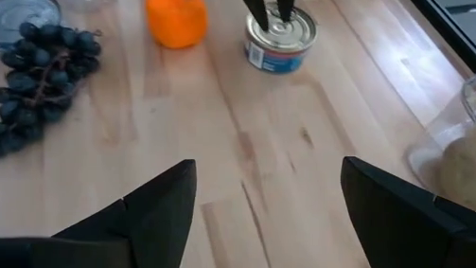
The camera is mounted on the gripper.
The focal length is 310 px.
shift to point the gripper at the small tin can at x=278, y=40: 2.6 cm to the right, then 1.9 cm up
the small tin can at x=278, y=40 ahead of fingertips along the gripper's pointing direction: 26.7 cm
